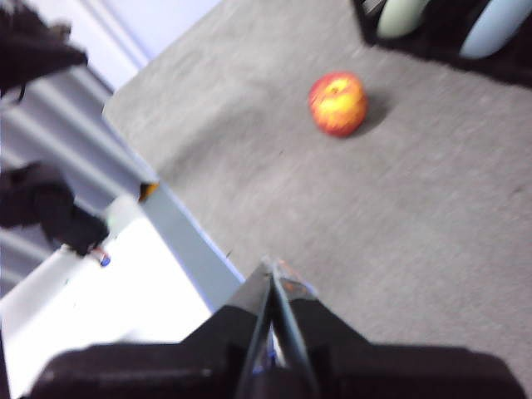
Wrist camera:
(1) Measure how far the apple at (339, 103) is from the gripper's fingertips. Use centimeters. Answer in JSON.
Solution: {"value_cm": 34}
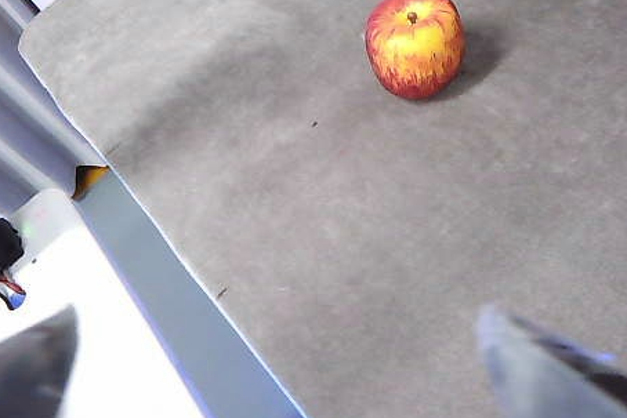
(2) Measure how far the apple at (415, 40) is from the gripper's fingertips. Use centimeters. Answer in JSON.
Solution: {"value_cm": 34}
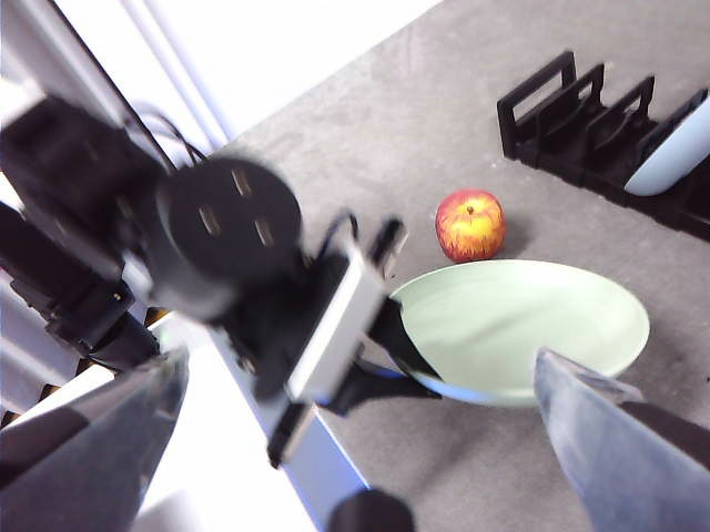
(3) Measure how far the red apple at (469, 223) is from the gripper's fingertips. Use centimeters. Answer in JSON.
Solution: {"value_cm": 38}
